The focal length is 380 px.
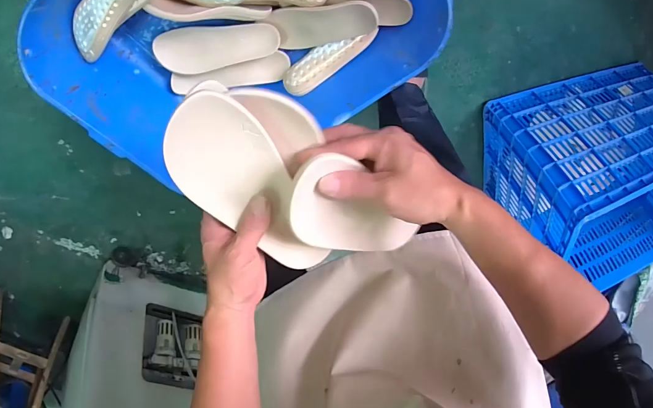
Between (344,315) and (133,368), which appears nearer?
(344,315)

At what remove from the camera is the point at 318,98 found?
66.8cm

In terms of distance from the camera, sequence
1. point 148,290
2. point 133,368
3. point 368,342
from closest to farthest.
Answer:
point 368,342 → point 133,368 → point 148,290

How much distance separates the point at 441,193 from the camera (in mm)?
313

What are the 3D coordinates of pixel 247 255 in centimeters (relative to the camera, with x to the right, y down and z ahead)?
(-7.5, 4.9, 35.2)

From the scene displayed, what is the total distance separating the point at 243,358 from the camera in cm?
35.7

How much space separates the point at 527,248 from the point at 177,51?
619 millimetres

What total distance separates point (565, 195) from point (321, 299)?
1.703 ft

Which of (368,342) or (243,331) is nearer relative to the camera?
(243,331)

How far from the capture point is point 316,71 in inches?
25.93

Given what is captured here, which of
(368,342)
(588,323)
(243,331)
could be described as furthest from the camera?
(368,342)

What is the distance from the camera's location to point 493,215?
12.29 inches

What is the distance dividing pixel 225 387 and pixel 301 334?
0.550 feet

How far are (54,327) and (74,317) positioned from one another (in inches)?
7.31

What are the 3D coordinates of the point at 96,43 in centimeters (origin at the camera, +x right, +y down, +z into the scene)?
(-36.6, -27.4, 50.0)

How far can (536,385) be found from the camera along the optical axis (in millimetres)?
381

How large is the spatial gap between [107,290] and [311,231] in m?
0.789

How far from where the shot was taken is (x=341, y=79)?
0.654 meters

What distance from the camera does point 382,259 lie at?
1.691 ft

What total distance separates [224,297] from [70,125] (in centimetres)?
62.8

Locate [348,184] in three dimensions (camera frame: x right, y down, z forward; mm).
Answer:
(19, -17, 326)

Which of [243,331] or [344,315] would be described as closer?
[243,331]

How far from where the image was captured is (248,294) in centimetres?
36.7
